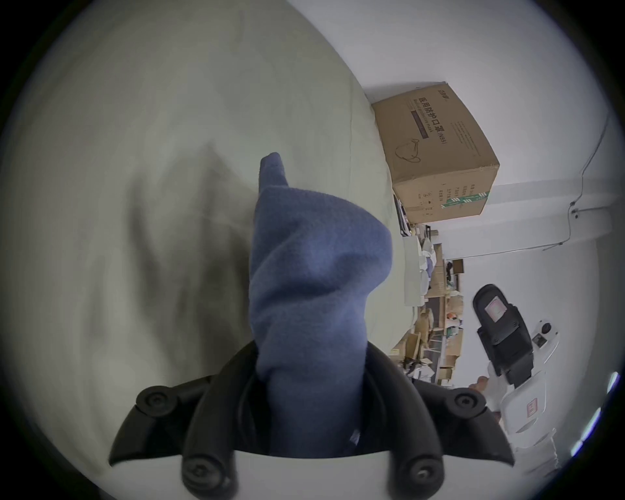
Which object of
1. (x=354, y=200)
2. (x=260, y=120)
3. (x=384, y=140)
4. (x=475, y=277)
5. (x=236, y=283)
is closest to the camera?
(x=236, y=283)

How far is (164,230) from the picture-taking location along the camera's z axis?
0.266ft

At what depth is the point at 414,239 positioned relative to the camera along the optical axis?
0.669 meters

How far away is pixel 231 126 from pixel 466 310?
354.9 cm

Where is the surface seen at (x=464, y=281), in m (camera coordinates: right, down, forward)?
(2.541, 0.506, 2.404)

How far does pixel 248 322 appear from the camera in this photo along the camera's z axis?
120 millimetres

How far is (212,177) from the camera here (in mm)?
107

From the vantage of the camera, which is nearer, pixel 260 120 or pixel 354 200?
pixel 260 120

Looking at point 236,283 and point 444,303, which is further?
point 444,303

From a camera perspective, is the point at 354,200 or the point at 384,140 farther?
the point at 384,140

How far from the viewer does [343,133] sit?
31.7cm

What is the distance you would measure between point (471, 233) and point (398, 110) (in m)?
2.590

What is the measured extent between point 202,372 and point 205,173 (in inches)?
5.04

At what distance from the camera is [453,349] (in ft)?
6.754

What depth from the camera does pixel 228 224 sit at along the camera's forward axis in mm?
116

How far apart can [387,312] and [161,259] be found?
0.461 metres

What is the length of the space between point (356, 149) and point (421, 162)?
0.473 m

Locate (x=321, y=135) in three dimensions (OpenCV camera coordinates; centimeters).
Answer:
(1.3, -16.9, 23.8)

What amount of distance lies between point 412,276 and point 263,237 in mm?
704

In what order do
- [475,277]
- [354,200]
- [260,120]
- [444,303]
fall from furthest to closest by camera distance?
[475,277]
[444,303]
[354,200]
[260,120]

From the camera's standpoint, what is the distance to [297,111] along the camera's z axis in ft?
0.640

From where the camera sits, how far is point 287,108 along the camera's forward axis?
0.180 m

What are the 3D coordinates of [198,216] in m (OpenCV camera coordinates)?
(-0.070, -0.021, 0.099)
